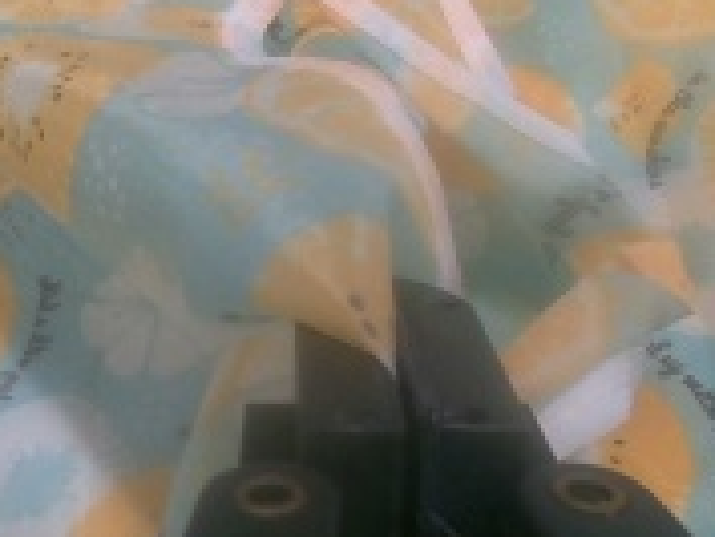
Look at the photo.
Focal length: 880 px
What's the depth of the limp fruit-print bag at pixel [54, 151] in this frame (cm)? 14.9 centimetres.
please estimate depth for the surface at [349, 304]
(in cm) 10.0 centimetres.
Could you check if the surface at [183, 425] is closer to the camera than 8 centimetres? No.
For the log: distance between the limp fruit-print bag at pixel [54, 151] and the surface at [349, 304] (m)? 0.074 metres.
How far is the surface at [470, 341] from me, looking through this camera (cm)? 9.6 centimetres.
